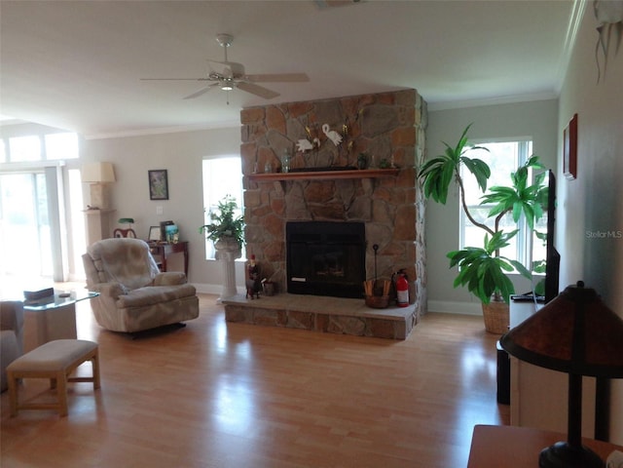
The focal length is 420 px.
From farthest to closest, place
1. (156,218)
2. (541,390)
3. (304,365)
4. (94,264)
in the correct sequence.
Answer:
(156,218)
(94,264)
(304,365)
(541,390)

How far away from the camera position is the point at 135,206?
6621mm

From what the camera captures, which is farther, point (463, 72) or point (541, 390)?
point (463, 72)

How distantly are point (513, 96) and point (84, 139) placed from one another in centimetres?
634

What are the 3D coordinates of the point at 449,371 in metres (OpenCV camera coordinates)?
(1.10, 1.10, 3.36)

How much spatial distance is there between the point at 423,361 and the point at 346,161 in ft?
7.26

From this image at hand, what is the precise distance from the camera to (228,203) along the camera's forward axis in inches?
215

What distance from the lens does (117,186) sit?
6.71 meters

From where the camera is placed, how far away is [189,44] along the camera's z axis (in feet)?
10.1

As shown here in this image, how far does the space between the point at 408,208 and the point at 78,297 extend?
3188 mm

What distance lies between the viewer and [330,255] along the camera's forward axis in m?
4.79

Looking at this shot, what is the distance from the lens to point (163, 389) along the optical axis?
3.13 m

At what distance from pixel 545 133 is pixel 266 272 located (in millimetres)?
3440

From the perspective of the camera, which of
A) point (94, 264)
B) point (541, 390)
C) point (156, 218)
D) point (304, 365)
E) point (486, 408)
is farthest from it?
point (156, 218)

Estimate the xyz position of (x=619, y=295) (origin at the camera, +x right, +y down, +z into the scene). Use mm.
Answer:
(1148, 230, 1572)

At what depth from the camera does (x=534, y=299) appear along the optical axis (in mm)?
2943

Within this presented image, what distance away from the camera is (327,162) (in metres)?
4.71

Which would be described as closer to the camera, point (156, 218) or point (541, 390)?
point (541, 390)

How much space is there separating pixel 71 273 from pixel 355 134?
225 inches

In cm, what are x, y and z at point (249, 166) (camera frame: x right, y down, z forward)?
(-74, -81, 508)

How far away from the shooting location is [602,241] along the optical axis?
6.09ft

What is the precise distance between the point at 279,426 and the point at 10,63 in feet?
12.0
